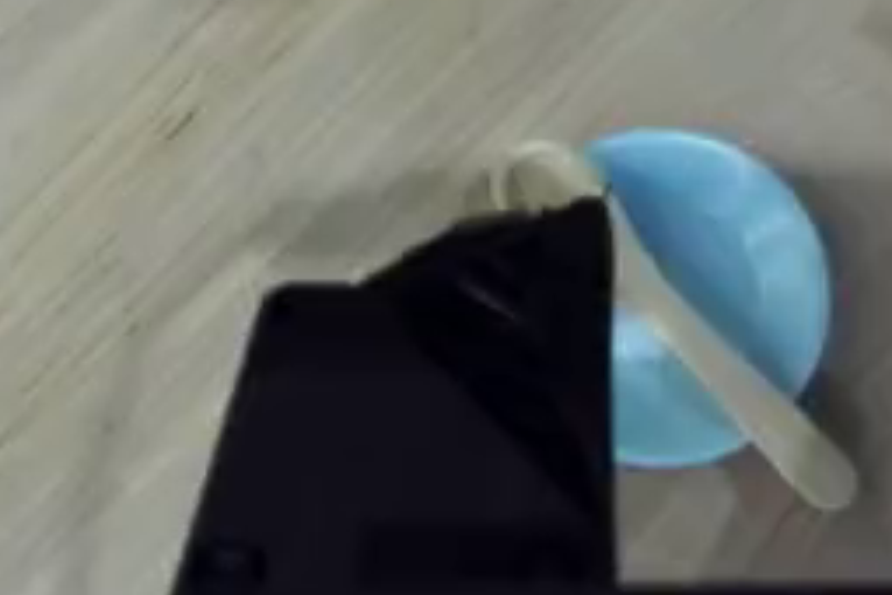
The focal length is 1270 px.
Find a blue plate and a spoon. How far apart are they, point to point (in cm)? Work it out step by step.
Blue plate: pixel (715, 211), depth ≈ 30.6 cm
Spoon: pixel (543, 176), depth ≈ 29.7 cm
Gap in the image plane ≈ 4.2 cm
Depth gap = 30.6 − 29.7 = 0.9 cm
Total distance = √(gap in the image plane² + depth gap²) = √(4.2² + 0.9²) = 4.3 cm
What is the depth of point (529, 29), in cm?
32.1
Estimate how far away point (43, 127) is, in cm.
31.4
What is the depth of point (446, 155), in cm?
31.5
